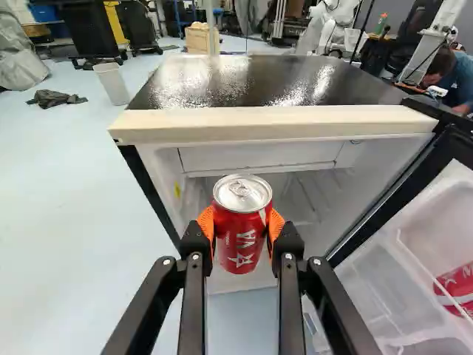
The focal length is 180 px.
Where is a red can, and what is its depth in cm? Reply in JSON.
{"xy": [242, 203], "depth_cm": 17.6}
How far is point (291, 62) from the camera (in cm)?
44.6
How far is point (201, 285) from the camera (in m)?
0.11
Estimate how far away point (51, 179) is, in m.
1.22
